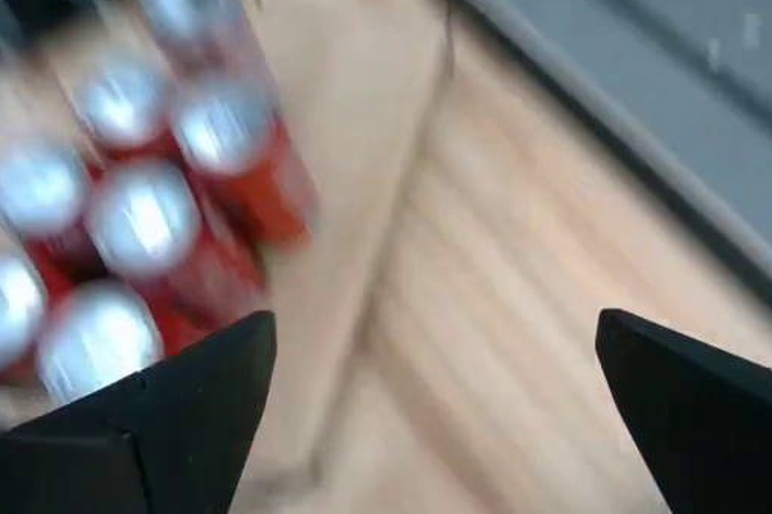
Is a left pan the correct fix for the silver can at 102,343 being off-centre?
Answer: Yes.
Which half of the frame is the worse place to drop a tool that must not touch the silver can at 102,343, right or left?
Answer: Left.
